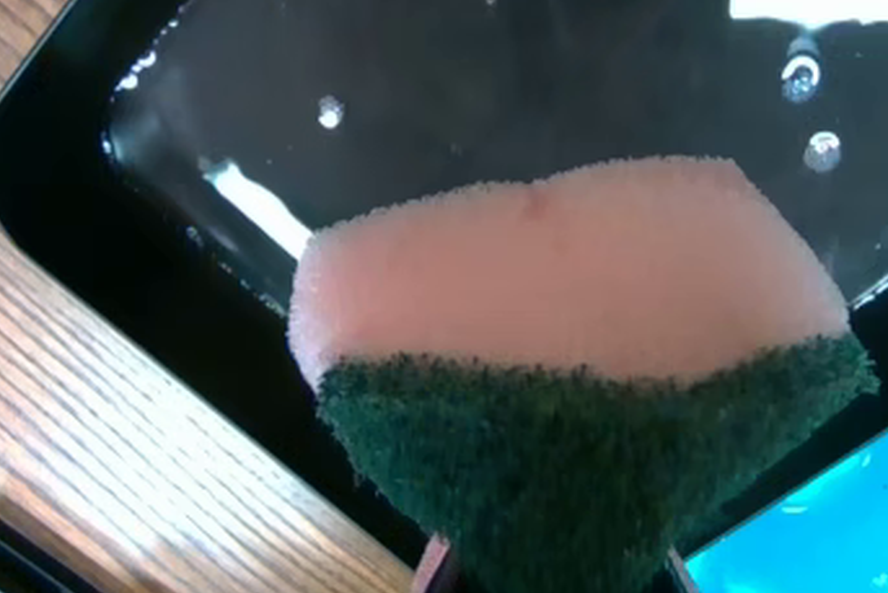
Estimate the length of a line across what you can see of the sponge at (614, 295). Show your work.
True size: about 4.7 cm
Edges: (389, 496), (744, 180)
Apparent size = sqrt((744 - 389)^2 + (496 - 180)^2) = 475 px
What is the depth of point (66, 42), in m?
0.173
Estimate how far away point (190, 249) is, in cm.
22.4
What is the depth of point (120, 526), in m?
0.276
